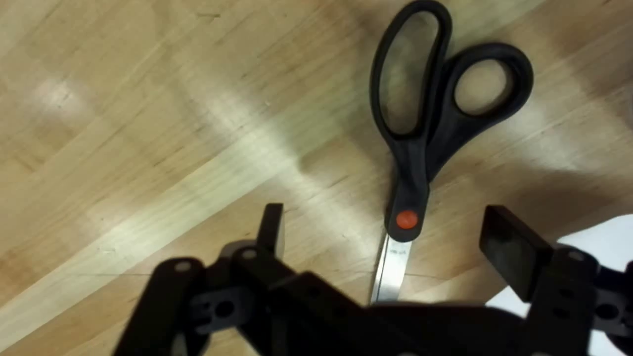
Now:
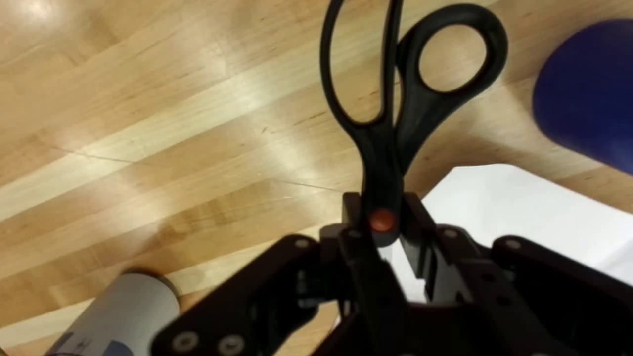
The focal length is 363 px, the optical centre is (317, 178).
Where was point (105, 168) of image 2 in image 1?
[88, 286]
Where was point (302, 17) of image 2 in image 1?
[295, 63]
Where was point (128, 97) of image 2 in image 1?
[99, 199]
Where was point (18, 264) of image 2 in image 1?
out of view
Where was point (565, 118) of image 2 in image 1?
out of view
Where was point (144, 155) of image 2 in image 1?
[131, 264]
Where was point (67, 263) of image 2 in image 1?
out of view
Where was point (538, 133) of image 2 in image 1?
out of view
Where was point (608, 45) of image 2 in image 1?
out of view
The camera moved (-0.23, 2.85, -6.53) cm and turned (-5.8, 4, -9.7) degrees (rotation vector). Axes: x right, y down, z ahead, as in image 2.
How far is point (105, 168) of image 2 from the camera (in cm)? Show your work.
Same point in image 1: (88, 286)
Lens distortion: small
Corrected for the turn = (88, 286) rotated by (5.8, -4, 9.7) degrees = (43, 208)
Parallax in x = 43 - 105 = -62 px
Pixels from centre = 43 - 317 = -274 px
Depth = (focal length × move right - pixels from centre × move ahead) / parallax = (363 × (-0.23) - (-274) × (-6.53)) / (-62) = (-83.49 - 1789.22) / (-62) = -1872.71 / (-62) = 30.2 cm
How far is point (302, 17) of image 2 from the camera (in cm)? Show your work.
Same point in image 1: (295, 63)
Lens distortion: small
Corrected for the turn = (295, 63) rotated by (5.8, -4, 9.7) degrees = (292, 16)
Parallax in x = 292 - 302 = -10 px
Pixels from centre = 292 - 317 = -25 px
Depth = (focal length × move right - pixels from centre × move ahead) / parallax = (363 × (-0.23) - (-25) × (-6.53)) / (-10) = (-83.49 - 163.25) / (-10) = -246.74 / (-10) = 24.7 cm
